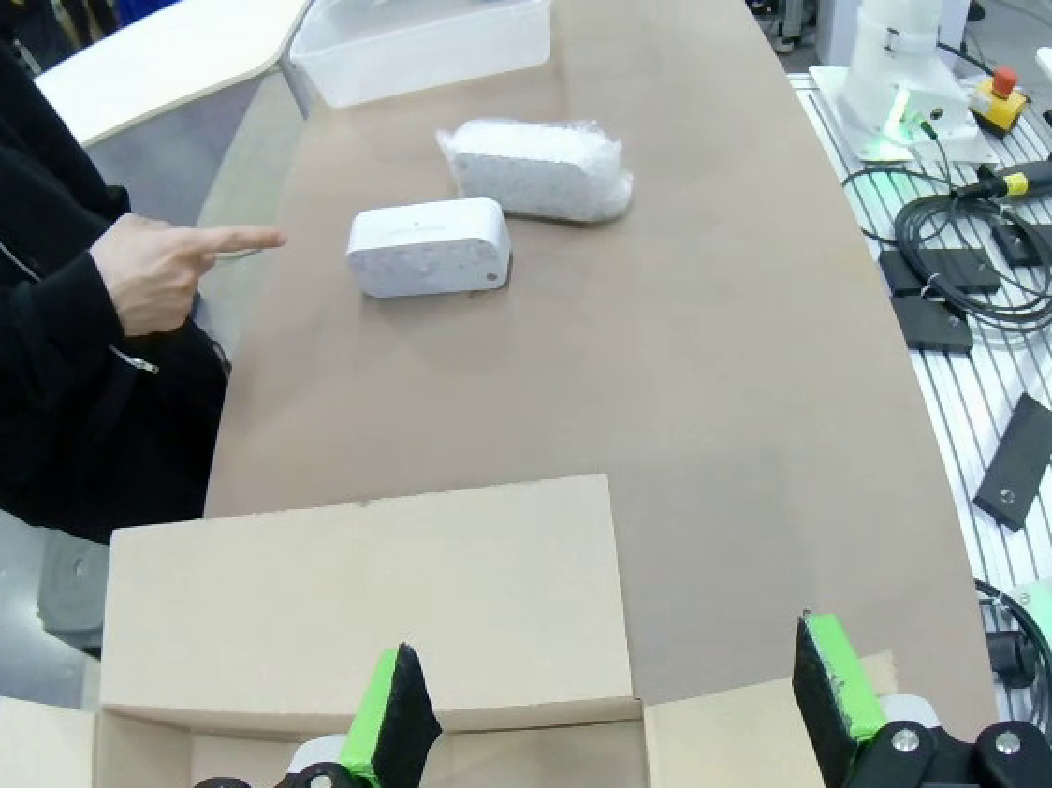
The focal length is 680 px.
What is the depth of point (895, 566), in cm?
43.9
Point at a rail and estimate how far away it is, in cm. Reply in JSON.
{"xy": [993, 281], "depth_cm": 69.0}
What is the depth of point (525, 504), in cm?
36.5
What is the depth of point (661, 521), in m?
0.474
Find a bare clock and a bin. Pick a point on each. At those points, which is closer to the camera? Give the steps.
Bare clock: pixel (425, 249), depth ≈ 53.1 cm
Bin: pixel (422, 42), depth ≈ 66.4 cm
Depths: 53.1 < 66.4
Answer: bare clock
